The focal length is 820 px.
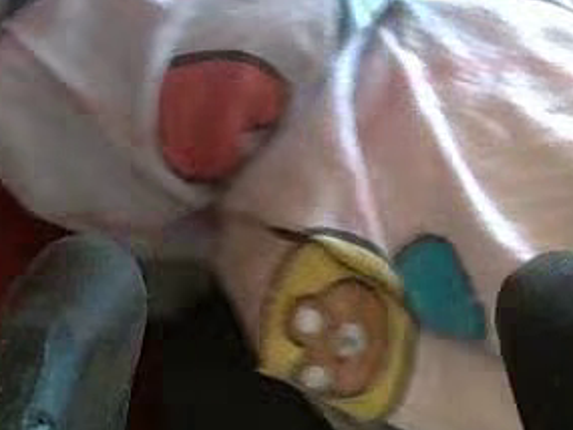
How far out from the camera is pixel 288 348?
0.32m

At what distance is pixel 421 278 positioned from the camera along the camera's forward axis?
1.086ft

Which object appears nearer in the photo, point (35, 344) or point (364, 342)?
point (35, 344)

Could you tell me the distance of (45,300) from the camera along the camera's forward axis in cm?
8.2

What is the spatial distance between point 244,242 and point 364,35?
0.11 metres

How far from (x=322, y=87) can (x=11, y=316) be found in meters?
0.28

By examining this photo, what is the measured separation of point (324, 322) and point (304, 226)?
4.0 centimetres

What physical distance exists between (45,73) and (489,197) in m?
0.18

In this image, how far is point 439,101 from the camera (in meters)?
0.35

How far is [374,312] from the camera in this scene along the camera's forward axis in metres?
0.33

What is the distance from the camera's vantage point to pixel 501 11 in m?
0.38

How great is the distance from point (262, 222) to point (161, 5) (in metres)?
0.10

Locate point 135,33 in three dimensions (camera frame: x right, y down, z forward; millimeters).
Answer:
(-56, -67, 301)

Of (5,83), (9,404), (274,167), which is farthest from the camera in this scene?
(274,167)

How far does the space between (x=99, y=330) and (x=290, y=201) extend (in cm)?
25.6

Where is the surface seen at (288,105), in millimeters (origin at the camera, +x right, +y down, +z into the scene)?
(0, -46, 342)

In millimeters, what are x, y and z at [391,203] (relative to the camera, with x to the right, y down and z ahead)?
(42, -4, 333)

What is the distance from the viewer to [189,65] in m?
0.32

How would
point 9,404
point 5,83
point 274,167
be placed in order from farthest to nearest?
point 274,167 > point 5,83 > point 9,404

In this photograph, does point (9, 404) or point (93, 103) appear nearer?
point (9, 404)

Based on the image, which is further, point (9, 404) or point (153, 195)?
point (153, 195)

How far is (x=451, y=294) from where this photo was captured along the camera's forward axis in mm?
328

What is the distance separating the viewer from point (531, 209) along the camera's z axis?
0.33m
